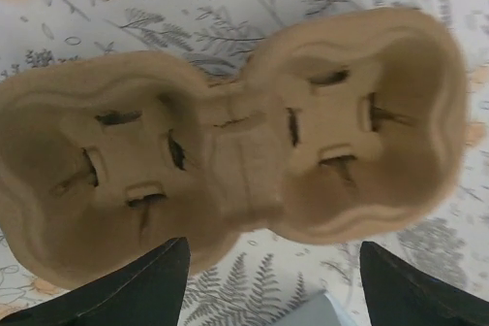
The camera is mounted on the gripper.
<question>how far ahead of the gripper tips is the brown pulp cup carrier along its axis
No need to be exact.</question>
<answer>6cm.</answer>
<question>Give the lateral move that would center the gripper on the brown pulp cup carrier. No need to be exact.</question>
<answer>Left: 8cm.</answer>
